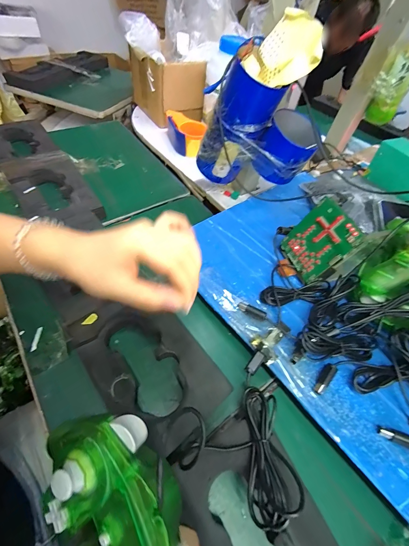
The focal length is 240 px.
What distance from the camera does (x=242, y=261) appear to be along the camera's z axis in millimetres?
408

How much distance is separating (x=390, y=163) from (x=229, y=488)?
2.437 feet

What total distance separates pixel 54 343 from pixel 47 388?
0.193ft

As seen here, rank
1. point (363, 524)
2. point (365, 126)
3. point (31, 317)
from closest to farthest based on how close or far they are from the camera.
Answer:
1. point (363, 524)
2. point (31, 317)
3. point (365, 126)

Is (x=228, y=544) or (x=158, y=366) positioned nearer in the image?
(x=228, y=544)

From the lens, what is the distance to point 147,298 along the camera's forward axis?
201 mm

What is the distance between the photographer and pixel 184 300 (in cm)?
20.5

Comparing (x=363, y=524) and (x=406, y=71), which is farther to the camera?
(x=406, y=71)

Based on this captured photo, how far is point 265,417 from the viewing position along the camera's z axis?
264 millimetres

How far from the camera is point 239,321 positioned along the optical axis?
33.9 cm

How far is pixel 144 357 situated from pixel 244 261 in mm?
220

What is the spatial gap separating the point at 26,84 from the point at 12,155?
1.570ft

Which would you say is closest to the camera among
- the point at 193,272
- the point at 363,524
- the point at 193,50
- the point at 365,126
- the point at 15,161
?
the point at 193,272

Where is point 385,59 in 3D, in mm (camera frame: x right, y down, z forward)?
(398, -468, 525)

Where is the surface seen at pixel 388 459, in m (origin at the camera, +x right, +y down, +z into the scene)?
(0.202, 0.204, 0.261)

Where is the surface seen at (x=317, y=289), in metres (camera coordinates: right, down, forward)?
(0.181, 0.026, 0.383)

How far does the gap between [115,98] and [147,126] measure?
11.23 inches

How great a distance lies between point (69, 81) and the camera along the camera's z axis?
855 millimetres

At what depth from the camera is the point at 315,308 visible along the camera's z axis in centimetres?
35.2

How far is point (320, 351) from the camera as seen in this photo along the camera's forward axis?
0.299 m

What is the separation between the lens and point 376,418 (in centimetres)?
28.6

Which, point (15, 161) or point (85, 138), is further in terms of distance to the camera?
point (85, 138)

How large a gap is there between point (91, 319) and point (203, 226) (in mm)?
247
